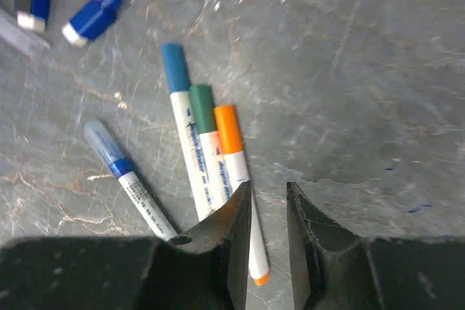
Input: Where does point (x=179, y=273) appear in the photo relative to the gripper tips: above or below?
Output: Below
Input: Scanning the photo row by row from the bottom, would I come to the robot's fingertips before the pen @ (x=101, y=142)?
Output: Yes
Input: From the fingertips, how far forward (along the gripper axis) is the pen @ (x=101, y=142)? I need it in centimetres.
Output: 4.5 cm
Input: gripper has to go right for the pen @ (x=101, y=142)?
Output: No
